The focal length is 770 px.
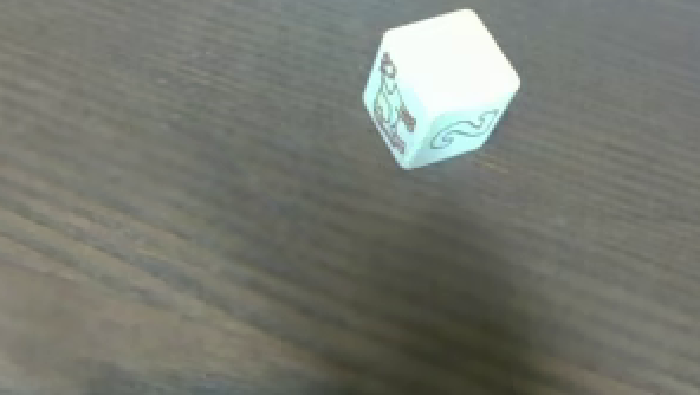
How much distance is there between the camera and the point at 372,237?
0.224 meters

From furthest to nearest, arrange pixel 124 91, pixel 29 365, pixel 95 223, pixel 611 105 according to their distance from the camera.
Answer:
pixel 611 105 > pixel 124 91 > pixel 95 223 > pixel 29 365

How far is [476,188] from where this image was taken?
241mm

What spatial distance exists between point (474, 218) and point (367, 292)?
4.2cm

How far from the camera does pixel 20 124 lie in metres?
0.218

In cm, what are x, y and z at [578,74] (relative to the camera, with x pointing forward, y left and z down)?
(27.3, -7.3, -4.0)

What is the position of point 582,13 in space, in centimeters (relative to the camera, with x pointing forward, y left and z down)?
(28.8, -7.8, -6.3)

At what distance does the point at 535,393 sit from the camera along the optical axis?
0.692 ft

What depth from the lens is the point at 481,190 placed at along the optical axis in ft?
0.789

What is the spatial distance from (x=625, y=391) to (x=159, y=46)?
0.169 m

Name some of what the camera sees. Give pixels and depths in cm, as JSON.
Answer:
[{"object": "white block", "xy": [443, 88], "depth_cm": 21.8}]

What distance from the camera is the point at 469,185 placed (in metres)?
0.241

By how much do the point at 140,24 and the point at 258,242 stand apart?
0.086 metres

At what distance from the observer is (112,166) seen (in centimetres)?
21.7

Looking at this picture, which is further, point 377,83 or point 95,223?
point 377,83

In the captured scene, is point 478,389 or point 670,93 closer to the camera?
point 478,389

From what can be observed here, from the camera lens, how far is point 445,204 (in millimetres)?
235

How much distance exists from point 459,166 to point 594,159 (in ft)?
0.143
